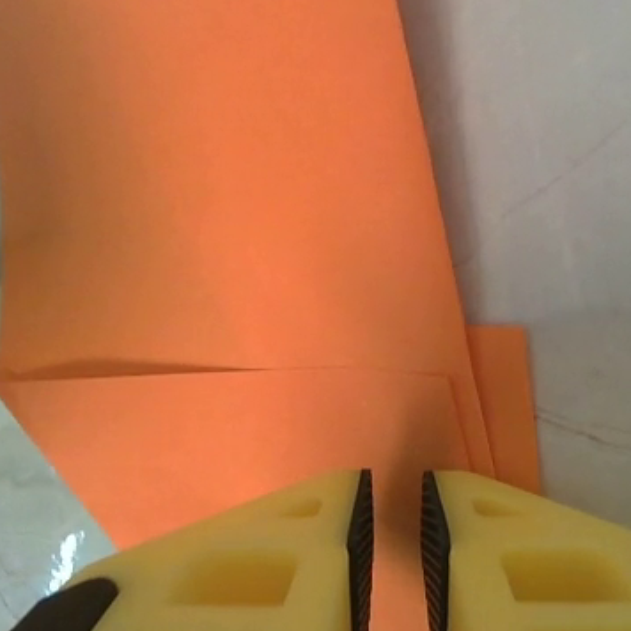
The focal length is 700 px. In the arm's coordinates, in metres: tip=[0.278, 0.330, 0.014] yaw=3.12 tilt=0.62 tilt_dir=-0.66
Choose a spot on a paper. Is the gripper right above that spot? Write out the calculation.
Paper: at (183, 133)
Going straight down, the gripper lands at: (410, 494)
Offset right in the picture ≈ -0.039 m
Offset up in the picture ≈ 0.051 m
Picture right, in the arm's axes = (cos(yaw), sin(yaw)) = (cos(3.12), sin(3.12)) = (-1.000, 0.022)
Picture up, in the arm's axes = (-sin(yaw), cos(yaw)) = (-0.022, -1.000)
Move = offset right * picture right + offset up * picture up = -0.039 * (-1.000, 0.022) + 0.051 * (-0.022, -1.000) = (0.038, -0.052) m
Target = tip + move = (0.278, 0.330) + (0.038, -0.052) = (0.316, 0.278) m
Length of the move = sqrt(0.038^2 + (-0.052)^2) = 0.064 m
Lined up (within 0.02 m)? 0.064 >= 0.02, so no
